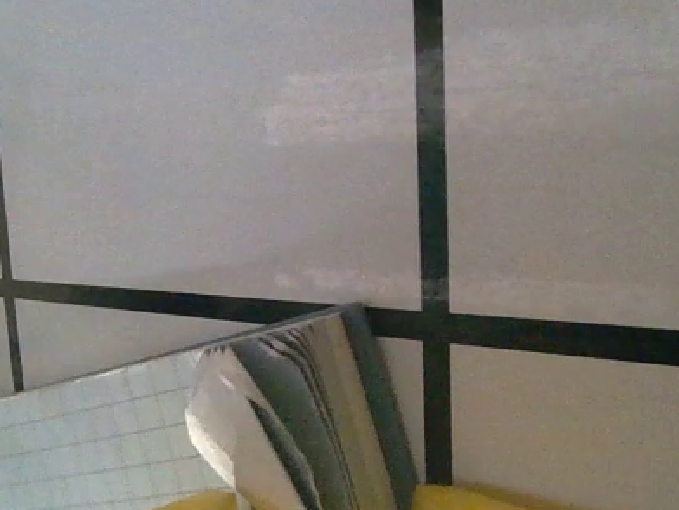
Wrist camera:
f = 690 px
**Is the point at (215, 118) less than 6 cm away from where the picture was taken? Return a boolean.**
False

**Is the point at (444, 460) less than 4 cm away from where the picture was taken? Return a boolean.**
False

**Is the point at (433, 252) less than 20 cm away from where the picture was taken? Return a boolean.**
True

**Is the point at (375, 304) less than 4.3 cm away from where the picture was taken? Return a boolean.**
False

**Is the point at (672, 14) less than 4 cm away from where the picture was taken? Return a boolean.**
False

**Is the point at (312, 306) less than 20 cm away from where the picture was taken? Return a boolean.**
True

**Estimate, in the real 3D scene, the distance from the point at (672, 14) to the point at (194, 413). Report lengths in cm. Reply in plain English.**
As the crow flies, the point at (672, 14) to the point at (194, 413) is 7 cm.

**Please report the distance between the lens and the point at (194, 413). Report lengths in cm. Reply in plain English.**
Along the camera's viewing axis, the point at (194, 413) is 9 cm out.

